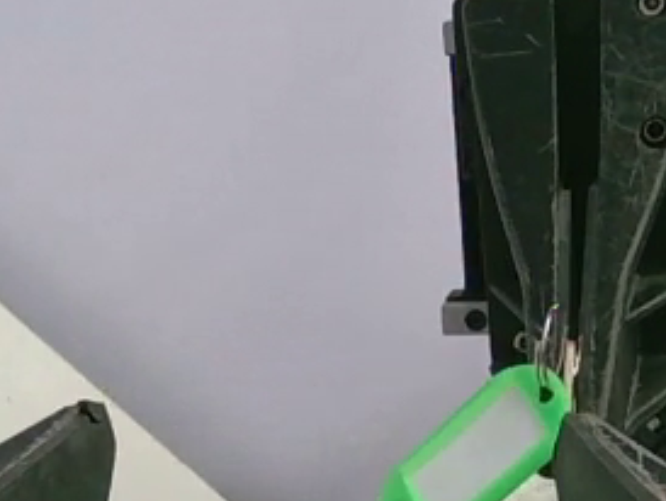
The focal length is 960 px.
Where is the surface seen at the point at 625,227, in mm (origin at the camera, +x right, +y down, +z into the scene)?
(63, -5, 206)

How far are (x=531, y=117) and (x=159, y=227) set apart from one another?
0.712m

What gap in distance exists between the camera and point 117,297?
931mm

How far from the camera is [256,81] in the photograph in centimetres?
86.2

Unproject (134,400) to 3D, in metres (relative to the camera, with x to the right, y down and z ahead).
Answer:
(-0.195, 0.148, 0.941)

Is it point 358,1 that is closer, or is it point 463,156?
point 463,156

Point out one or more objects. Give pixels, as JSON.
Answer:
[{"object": "white window", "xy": [475, 465]}]

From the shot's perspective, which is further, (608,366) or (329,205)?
(329,205)

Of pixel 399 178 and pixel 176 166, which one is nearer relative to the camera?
pixel 399 178

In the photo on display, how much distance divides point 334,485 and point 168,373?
0.633 feet

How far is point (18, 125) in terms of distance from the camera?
0.934m

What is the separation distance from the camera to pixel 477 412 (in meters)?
0.185

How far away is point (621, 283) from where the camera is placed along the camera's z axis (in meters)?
0.198

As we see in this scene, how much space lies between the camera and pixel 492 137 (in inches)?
9.02

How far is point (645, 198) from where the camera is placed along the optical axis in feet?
0.686

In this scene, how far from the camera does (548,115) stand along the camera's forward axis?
22.6 centimetres

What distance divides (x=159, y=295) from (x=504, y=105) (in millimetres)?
722

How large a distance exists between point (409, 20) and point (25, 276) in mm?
450
